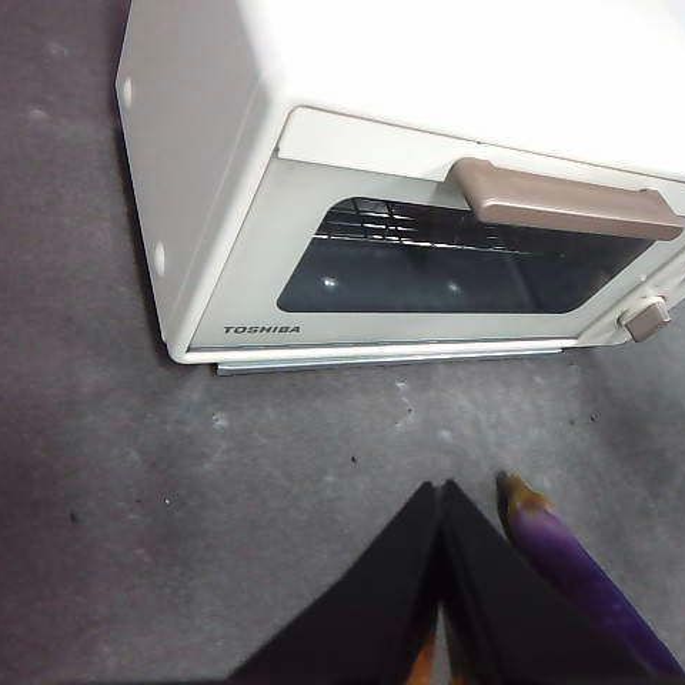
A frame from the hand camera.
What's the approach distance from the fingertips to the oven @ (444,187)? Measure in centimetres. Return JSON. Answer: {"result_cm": 18.6}
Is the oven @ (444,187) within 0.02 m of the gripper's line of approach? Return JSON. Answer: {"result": false}
